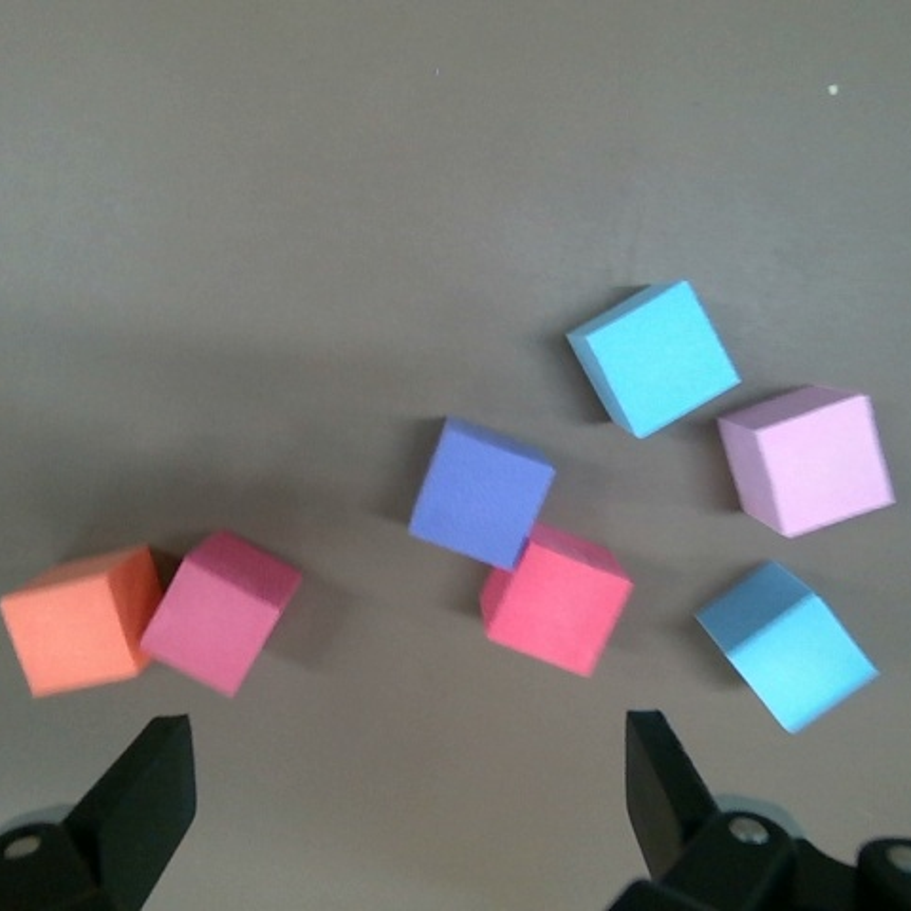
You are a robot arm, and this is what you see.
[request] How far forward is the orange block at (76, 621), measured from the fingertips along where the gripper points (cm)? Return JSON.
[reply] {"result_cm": 23.3}
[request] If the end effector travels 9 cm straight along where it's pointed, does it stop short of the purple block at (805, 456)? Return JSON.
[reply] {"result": true}
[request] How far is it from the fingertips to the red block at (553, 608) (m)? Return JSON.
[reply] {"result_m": 0.241}
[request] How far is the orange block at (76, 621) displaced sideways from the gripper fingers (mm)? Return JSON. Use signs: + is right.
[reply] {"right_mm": -196}
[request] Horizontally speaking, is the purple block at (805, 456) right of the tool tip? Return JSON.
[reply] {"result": true}
